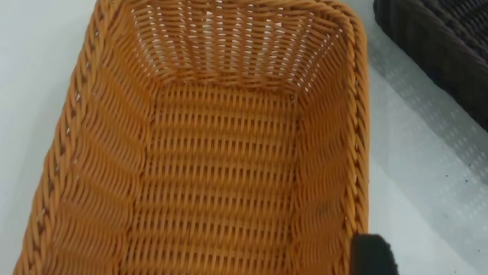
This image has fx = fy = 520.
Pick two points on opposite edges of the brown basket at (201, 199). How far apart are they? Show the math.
Actual size ≈ 20.5 cm
Edge pixels: (46, 157), (367, 205)
Size in the image = √((367 - 46)² + (205 - 157)²) = 325 px
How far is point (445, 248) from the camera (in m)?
0.43
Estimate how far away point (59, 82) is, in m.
0.46
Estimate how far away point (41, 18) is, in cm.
49.1
